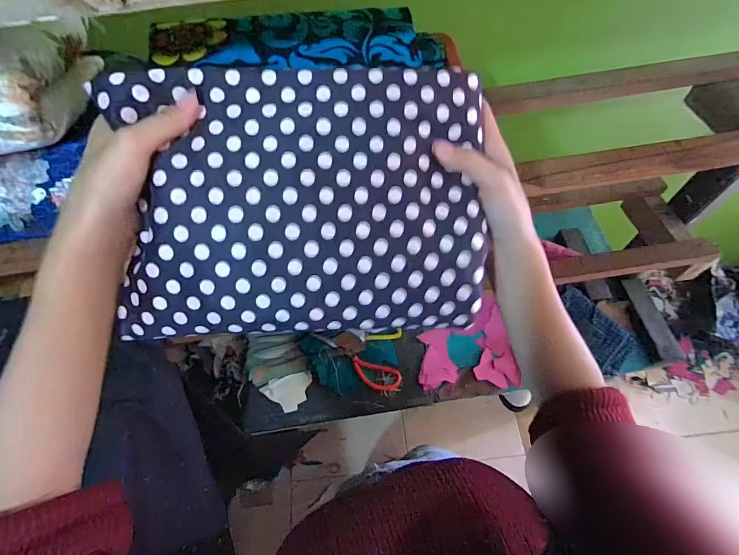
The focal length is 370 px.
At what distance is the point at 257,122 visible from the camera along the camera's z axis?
256 millimetres

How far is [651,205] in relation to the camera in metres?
0.693

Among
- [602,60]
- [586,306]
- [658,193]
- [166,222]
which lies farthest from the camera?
[586,306]

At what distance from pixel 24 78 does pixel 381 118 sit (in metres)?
0.295

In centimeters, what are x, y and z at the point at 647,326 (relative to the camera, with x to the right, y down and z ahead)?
(59.6, 10.4, 78.8)

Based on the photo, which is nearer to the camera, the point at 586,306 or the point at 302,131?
the point at 302,131

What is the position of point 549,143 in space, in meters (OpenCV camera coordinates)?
(0.363, -0.269, 0.740)

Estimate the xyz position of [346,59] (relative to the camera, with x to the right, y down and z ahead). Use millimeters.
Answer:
(-22, -207, 349)

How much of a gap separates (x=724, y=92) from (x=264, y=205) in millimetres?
728

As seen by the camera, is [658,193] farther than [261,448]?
No

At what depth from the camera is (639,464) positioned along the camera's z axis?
46.75 inches

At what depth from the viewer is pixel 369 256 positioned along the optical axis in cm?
26.4

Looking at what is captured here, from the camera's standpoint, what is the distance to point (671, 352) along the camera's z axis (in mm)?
752

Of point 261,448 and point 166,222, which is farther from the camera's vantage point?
point 261,448

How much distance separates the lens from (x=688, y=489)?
1.095 meters

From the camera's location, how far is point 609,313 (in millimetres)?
841

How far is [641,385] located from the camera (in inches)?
50.76

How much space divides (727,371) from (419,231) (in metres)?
1.554

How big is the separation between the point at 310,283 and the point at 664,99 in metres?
0.713

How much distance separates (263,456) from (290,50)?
3.896 ft

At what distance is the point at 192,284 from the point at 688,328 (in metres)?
1.599

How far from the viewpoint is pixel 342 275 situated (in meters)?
0.264

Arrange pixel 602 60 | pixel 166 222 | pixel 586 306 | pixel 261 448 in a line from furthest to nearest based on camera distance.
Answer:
1. pixel 261 448
2. pixel 586 306
3. pixel 602 60
4. pixel 166 222
